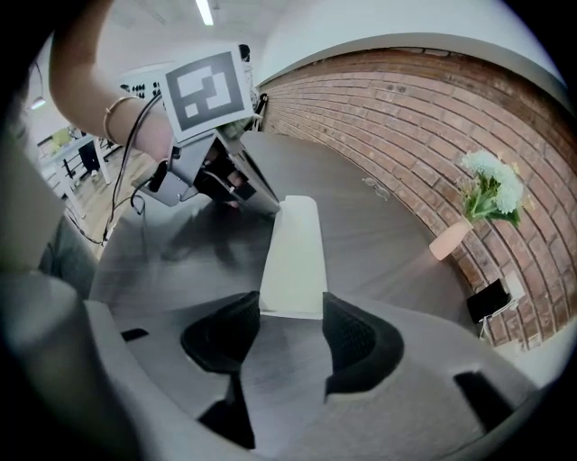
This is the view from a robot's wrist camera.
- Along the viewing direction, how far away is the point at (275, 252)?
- About 13.4 cm.
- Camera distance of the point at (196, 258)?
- 13.1 cm.
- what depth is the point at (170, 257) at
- Approximately 12.1 cm.
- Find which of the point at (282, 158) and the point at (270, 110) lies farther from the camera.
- Probably the point at (270, 110).
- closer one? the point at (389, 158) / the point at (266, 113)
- It looks like the point at (389, 158) is nearer.
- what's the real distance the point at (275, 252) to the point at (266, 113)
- Best guess: 303.9 cm.
